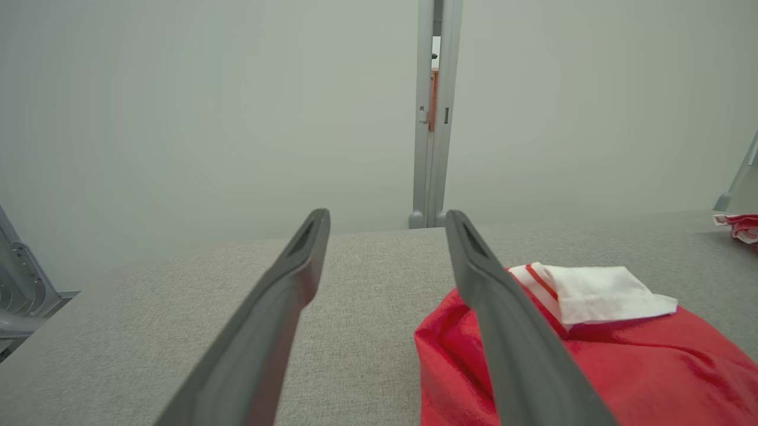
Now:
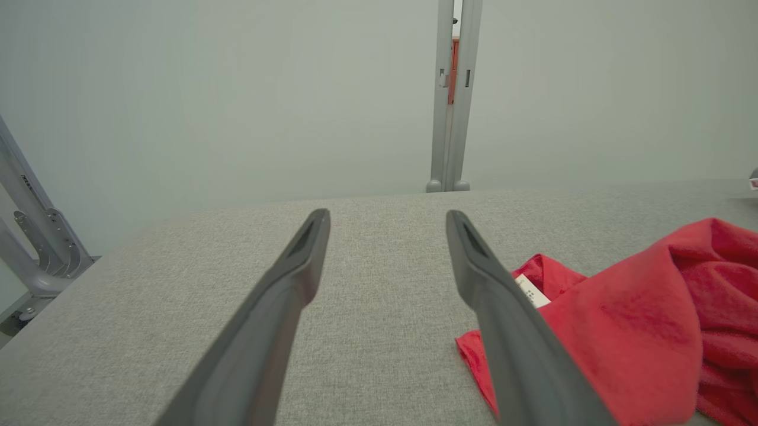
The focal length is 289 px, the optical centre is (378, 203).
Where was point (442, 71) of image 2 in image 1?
[422, 108]
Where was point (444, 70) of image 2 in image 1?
[424, 107]
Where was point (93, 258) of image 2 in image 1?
[61, 294]
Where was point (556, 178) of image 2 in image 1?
[534, 209]
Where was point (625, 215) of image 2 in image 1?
[598, 253]
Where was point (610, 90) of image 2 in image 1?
[580, 125]
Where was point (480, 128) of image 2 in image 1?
[459, 161]
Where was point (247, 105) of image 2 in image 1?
[229, 139]
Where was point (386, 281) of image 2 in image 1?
[366, 332]
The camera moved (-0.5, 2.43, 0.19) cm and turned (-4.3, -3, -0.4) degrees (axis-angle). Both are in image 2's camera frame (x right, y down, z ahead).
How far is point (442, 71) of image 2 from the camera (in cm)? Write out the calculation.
Same point in image 1: (422, 108)
Lens distortion: small
Without the rotation = (422, 108) rotated by (4.3, 3, 0.4) degrees = (440, 83)
Shift in y = 83 − 71 = 12 px
Pixels from centre = 83 − 203 = -120 px
Depth = (focal length × move down − pixels from centre × move ahead) / shift = (289 × 2.43 − (-120) × 0.19) / 12 = (702.27 − (-22.8)) / 12 = 725.07 / 12 = 60.4 cm
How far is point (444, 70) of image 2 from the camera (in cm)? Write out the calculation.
Same point in image 1: (424, 107)
Lens distortion: small
Without the rotation = (424, 107) rotated by (4.3, 3, 0.4) degrees = (442, 82)
Shift in y = 82 − 70 = 12 px
Pixels from centre = 82 − 203 = -121 px
Depth = (focal length × move down − pixels from centre × move ahead) / shift = (289 × 2.43 − (-121) × 0.19) / 12 = (702.27 − (-22.99)) / 12 = 725.26 / 12 = 60.4 cm
